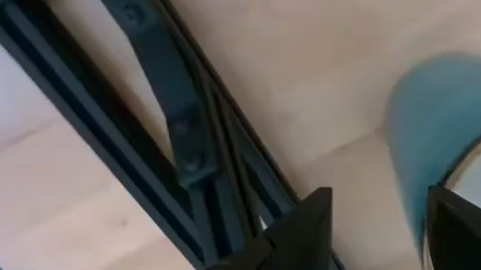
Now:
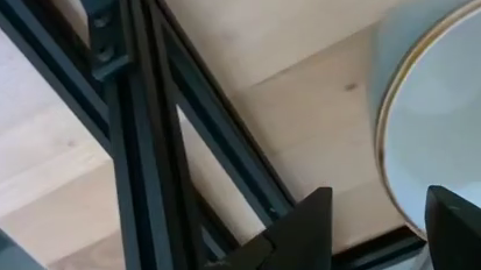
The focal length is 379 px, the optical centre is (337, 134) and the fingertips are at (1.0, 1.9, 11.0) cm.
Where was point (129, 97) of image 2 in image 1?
[217, 205]
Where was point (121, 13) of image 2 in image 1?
[202, 120]
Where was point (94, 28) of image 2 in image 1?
[176, 135]
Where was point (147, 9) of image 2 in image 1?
[218, 106]
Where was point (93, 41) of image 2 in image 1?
[176, 150]
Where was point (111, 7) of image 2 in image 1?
[189, 110]
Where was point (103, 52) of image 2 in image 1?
[190, 162]
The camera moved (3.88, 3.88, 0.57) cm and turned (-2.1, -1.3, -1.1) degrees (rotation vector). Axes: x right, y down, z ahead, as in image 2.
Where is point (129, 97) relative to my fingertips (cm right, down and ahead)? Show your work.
Match in image 1: (217, 205)
Lens distortion: small
With the camera's turn undone = (217, 205) rotated by (2.1, 1.3, 1.1) degrees = (226, 188)
Disparity in x = 226 - 129 = 97 px
Pixels from centre = 226 - 337 = -111 px
Depth = (focal length · move right - pixels from centre · move ahead) / disparity = (379 · 3.88 - (-111) · 0.57) / 97 = (1470.52 - (-63.27)) / 97 = 1533.79 / 97 = 15.8 cm
Right of the camera = (x - centre x) · depth / focal length = (129 - 337) · 15.8 / 379 = -8.7 cm
Down from the camera = (y - centre y) · depth / focal length = (97 - 134) · 15.8 / 379 = -1.5 cm
Offset = (right, down, depth) - fingertips = (-8.7, -1.5, 15.8) - (1.0, 1.9, 11.0) = (-9.7, -3.4, 4.8) cm
Is that point where the fingertips would close? no
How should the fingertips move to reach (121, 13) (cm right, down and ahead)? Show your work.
Match in image 1: (202, 120)
Lens distortion: small
With the camera's turn undone = (202, 120) rotated by (2.1, 1.3, 1.1) degrees = (212, 104)
Disparity in x = 212 - 121 = 91 px
Pixels from centre = 212 - 337 = -125 px
Depth = (focal length · move right - pixels from centre · move ahead) / disparity = (379 · 3.88 - (-125) · 0.57) / 91 = (1470.52 - (-71.25)) / 91 = 1541.77 / 91 = 16.9 cm
Right of the camera ≈ -9.8 cm
Down from the camera ≈ -5.5 cm
Offset = (right, down, depth) - fingertips = (-9.8, -5.5, 16.9) - (1.0, 1.9, 11.0) = (-10.8, -7.4, 5.9) cm
Is that point where the fingertips would close? no
